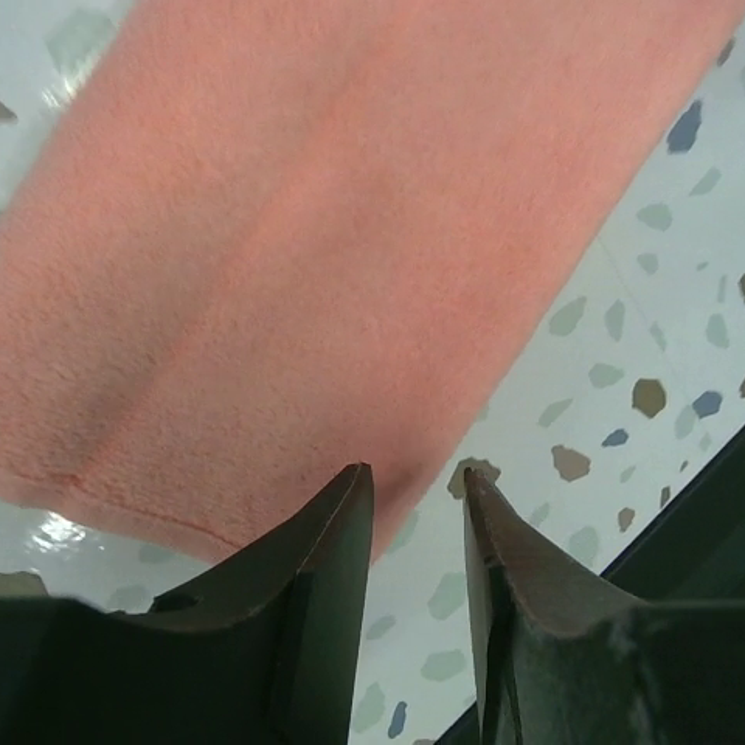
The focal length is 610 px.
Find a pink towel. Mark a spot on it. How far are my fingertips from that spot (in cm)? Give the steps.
Where the fingertips would meet: at (415, 477), depth ≈ 14.8 cm
Pink towel: at (300, 224), depth ≈ 14.5 cm
Forward = object depth - fingertip depth = 14.5 - 14.8 = -0.3 cm
Right of the fingertips ≈ -2.8 cm
Down from the fingertips ≈ -6.1 cm
Distance = √(forward² + right² + down²) = √((-0.3)² + (-2.8)² + (-6.1)²) = 6.7 cm
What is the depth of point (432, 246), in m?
0.160
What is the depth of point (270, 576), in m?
0.081
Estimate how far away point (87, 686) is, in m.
0.035
